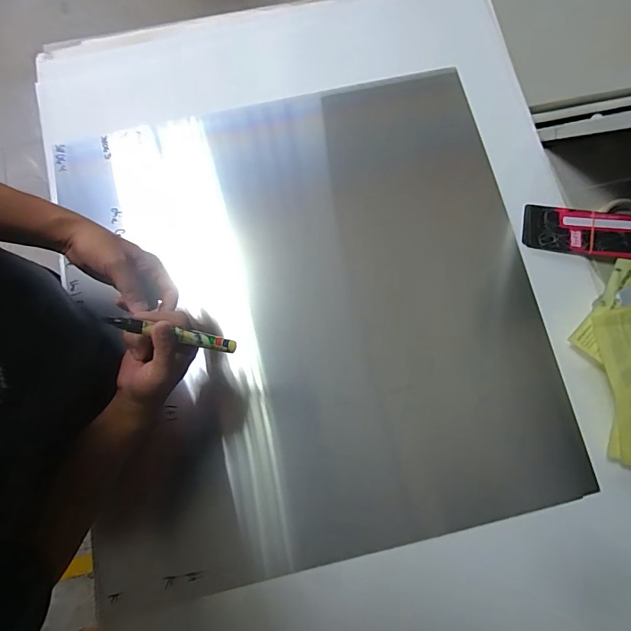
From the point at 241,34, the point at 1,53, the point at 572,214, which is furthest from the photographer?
the point at 1,53

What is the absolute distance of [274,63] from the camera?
2.265ft

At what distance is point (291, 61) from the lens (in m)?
0.693

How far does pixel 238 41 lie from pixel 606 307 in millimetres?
718

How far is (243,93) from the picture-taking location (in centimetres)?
70.0

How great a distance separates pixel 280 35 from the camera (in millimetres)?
669

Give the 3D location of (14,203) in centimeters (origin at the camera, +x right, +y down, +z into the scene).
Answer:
(-29.8, -11.1, 39.2)

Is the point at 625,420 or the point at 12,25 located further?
the point at 12,25

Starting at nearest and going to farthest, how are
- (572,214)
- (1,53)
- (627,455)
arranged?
(627,455), (572,214), (1,53)

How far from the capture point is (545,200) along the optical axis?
640 millimetres

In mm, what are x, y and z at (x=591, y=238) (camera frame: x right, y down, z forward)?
(417, -116, 598)

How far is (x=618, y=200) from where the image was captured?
0.622 meters

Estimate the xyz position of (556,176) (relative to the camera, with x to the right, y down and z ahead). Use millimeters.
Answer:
(394, -227, 645)

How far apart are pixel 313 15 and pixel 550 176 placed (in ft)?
1.591

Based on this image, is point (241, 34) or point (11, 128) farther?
point (11, 128)

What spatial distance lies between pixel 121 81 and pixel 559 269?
783 mm

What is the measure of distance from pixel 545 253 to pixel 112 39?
793 millimetres

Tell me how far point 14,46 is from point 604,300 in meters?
1.994

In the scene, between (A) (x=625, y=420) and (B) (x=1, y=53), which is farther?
(B) (x=1, y=53)

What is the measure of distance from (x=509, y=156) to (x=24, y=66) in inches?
67.89

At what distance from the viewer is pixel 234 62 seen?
0.687 m

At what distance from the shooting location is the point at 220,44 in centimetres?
67.7

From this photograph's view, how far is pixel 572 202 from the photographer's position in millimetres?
638
